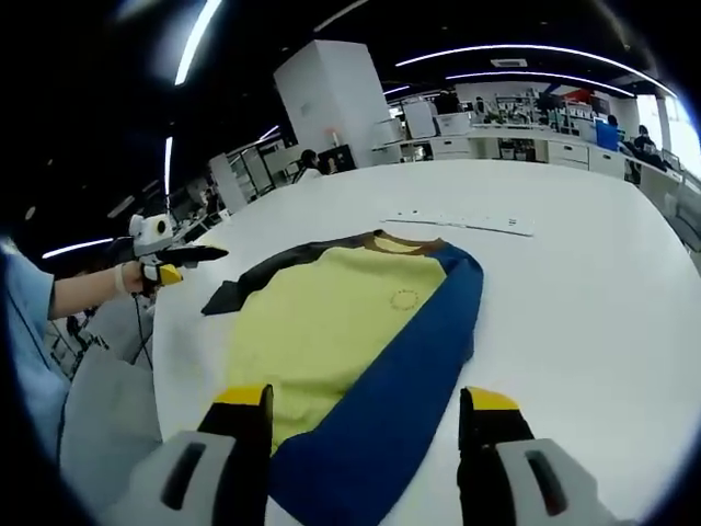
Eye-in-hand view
As far as I can tell, the strip at pixel [464, 223] is 376 mm from the camera.
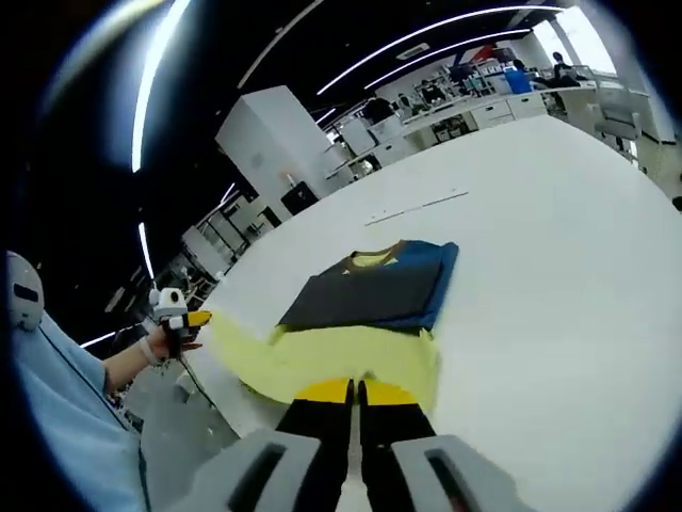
As far as I can tell, the yellow hem at pixel [330, 363] is 286 mm from the camera.
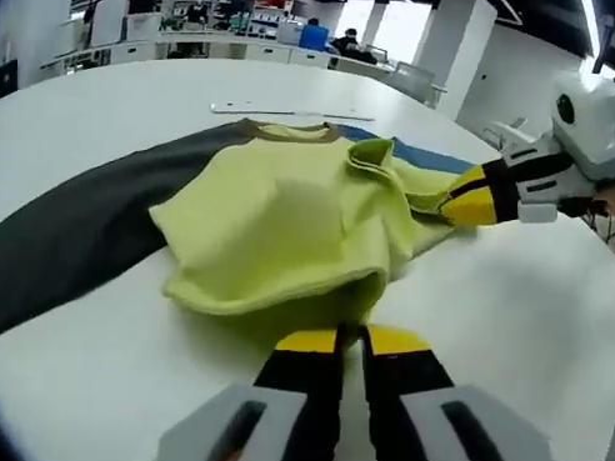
As far as I can tell, the white table at pixel [526, 320] is 147 mm from the camera.
